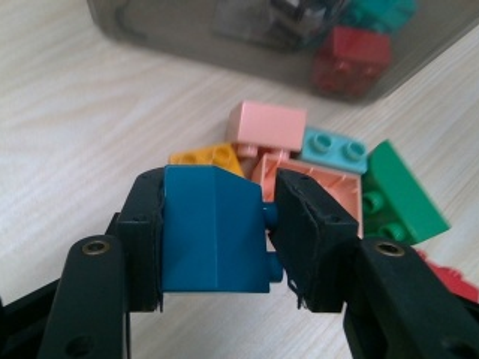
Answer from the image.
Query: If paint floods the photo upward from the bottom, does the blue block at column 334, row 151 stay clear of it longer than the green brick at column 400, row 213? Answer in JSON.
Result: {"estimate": "yes"}
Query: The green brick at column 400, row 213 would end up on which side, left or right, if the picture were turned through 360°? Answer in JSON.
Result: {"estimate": "right"}
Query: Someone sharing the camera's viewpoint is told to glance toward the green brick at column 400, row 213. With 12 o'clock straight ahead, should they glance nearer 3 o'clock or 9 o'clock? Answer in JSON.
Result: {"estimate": "3 o'clock"}
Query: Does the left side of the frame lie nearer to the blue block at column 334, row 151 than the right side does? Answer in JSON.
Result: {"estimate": "no"}
